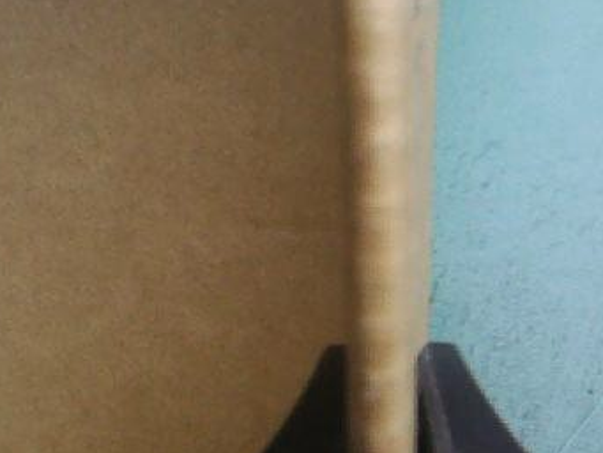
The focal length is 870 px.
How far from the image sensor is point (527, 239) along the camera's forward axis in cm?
40.2

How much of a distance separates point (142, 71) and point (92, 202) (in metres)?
0.027

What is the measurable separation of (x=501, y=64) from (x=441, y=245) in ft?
0.332

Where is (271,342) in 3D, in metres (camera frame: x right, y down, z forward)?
(-0.006, 0.023, 0.173)

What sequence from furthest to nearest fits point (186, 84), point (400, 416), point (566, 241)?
1. point (566, 241)
2. point (186, 84)
3. point (400, 416)

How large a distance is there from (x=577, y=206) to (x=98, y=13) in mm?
295

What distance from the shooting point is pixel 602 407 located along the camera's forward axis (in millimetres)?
373

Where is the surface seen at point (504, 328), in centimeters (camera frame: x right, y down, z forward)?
(9.2, 4.6, 39.0)

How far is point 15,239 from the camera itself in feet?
0.581

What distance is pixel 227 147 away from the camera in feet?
0.543

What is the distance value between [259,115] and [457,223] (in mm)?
260

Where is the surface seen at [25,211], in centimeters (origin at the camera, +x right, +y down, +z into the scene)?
(-5.3, -0.3, 17.5)

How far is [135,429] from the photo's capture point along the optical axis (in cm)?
18.2

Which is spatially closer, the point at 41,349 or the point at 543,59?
the point at 41,349

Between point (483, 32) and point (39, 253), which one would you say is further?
point (483, 32)

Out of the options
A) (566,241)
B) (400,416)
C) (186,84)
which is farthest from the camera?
(566,241)

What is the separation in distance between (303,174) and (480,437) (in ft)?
0.263

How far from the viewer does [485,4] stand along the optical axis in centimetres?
44.6

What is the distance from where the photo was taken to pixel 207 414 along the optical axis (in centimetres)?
17.9

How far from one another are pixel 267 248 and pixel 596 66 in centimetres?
31.2

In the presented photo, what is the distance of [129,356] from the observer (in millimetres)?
179

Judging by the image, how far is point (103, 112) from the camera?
16.8 centimetres

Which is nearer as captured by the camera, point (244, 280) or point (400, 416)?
point (400, 416)
